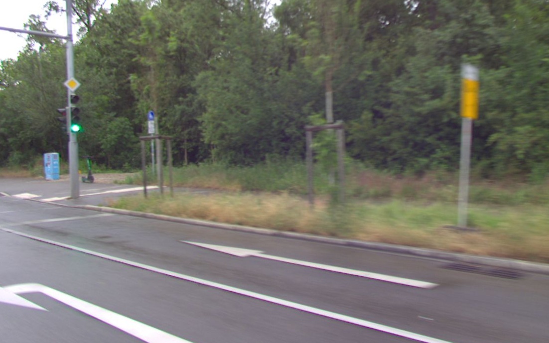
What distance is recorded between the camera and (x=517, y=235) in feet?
22.0

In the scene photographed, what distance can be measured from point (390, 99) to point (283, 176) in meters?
4.56

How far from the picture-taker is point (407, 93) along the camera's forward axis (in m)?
15.5

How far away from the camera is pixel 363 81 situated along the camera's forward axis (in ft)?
56.8

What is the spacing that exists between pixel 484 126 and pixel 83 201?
13.7 m

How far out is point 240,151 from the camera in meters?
21.9

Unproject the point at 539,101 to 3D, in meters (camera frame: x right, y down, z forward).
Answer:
(7.21, -1.84, 13.05)

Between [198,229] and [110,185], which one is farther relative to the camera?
[110,185]

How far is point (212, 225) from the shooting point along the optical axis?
423 inches

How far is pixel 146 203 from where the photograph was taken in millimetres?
13760

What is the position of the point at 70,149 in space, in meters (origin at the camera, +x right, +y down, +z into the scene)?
(-14.22, -1.57, 35.75)

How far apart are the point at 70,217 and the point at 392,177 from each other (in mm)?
8806

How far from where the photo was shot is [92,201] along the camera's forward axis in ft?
56.9

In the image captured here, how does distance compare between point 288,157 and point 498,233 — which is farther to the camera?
point 288,157

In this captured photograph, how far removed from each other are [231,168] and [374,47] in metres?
7.56

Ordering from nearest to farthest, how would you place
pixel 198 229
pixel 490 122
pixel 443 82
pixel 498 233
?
pixel 498 233, pixel 198 229, pixel 490 122, pixel 443 82

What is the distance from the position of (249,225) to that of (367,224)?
2857mm

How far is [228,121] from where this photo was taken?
70.3 feet

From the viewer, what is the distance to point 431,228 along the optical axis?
25.7ft

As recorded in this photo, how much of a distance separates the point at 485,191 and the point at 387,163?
5.00m

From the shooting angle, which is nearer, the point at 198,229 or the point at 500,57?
the point at 198,229

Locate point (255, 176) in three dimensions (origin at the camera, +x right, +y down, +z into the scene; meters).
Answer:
(-0.66, 0.18, 18.14)

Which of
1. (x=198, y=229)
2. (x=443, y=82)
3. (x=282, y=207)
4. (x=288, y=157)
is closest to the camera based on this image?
(x=282, y=207)
